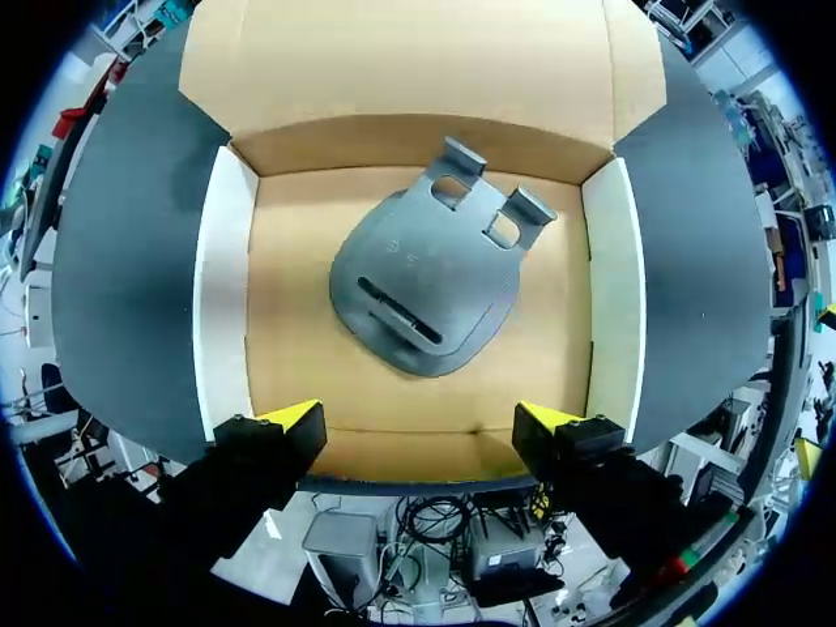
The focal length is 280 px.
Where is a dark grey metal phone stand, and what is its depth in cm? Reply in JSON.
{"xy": [425, 274], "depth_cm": 11.0}
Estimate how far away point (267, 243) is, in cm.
12.5
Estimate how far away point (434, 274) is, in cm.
11.0
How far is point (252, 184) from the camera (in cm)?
12.3
